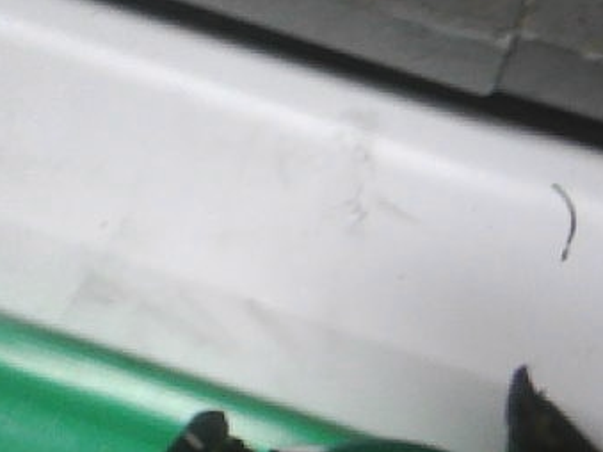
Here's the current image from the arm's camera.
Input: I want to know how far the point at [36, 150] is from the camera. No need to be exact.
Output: 12 inches.
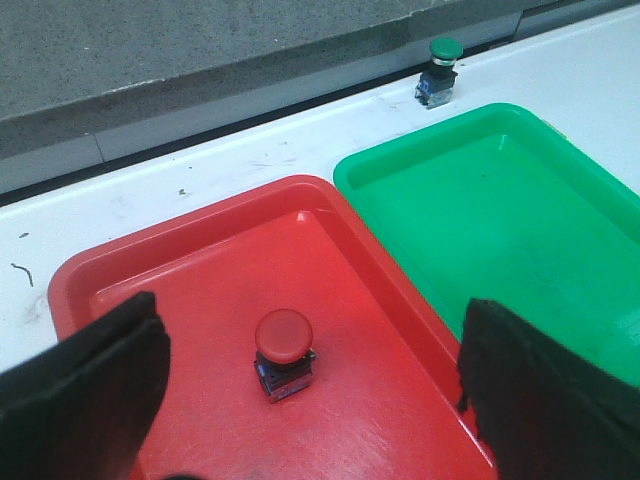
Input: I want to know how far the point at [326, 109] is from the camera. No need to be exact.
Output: 23 inches.
